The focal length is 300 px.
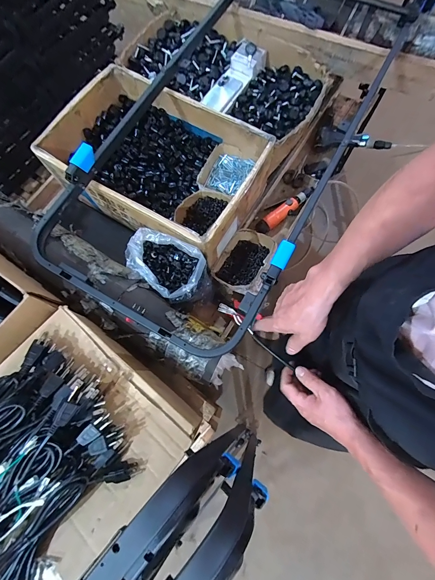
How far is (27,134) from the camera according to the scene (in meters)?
1.74

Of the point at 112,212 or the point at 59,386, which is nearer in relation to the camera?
the point at 59,386

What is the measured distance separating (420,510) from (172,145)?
94.7cm

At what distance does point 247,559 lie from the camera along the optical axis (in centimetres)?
126.0

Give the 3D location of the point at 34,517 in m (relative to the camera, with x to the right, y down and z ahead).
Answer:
(-0.265, 0.329, 0.427)

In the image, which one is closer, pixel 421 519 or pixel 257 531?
pixel 421 519

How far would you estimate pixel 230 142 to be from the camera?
2.735ft

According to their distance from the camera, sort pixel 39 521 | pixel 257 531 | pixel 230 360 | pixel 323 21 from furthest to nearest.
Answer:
1. pixel 257 531
2. pixel 323 21
3. pixel 230 360
4. pixel 39 521

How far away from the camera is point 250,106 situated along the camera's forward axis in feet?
3.04

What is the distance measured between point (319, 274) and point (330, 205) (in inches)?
51.96

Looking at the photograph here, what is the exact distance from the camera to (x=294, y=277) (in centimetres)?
161.4

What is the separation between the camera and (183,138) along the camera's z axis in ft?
2.85

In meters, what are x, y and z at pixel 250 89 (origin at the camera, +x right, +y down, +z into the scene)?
(0.103, -0.629, 0.929)

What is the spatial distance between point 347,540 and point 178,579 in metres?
1.44

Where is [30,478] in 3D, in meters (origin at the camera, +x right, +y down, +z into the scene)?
(-0.275, 0.277, 0.434)

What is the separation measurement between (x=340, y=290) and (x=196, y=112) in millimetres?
653

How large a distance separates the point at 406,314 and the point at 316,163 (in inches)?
31.51

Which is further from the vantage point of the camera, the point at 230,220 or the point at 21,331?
the point at 230,220

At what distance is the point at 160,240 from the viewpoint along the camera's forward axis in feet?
2.20

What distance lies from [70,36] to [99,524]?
2461 millimetres

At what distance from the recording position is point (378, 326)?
357mm

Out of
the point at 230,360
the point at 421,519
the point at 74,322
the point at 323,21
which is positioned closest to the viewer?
the point at 421,519

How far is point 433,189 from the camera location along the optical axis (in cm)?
36.3
